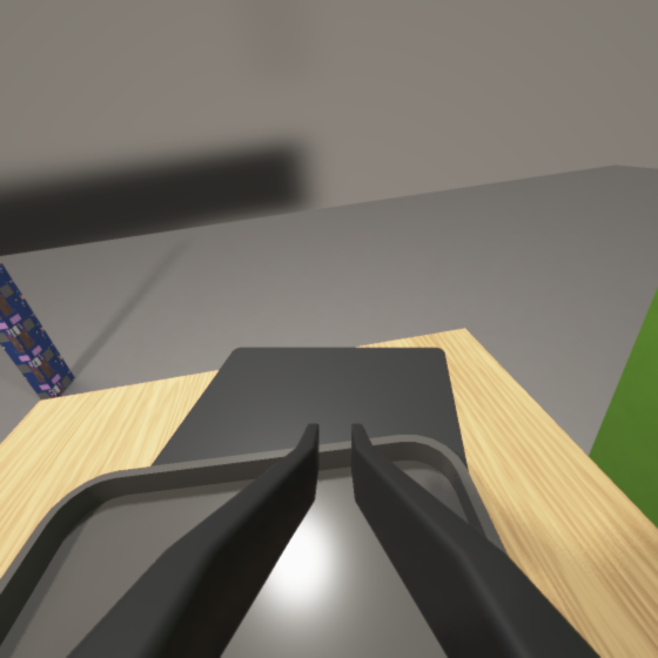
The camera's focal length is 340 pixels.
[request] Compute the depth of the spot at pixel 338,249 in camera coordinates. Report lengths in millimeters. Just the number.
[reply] 2836
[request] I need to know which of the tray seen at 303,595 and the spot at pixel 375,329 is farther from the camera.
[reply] spot at pixel 375,329
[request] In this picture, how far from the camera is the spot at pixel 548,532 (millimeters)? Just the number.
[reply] 208
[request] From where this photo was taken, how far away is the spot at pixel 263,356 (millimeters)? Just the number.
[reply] 412
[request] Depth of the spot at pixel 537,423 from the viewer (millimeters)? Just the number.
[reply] 279
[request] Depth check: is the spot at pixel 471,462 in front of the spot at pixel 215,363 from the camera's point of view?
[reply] yes
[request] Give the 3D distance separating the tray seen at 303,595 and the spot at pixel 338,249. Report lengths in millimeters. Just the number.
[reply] 2769
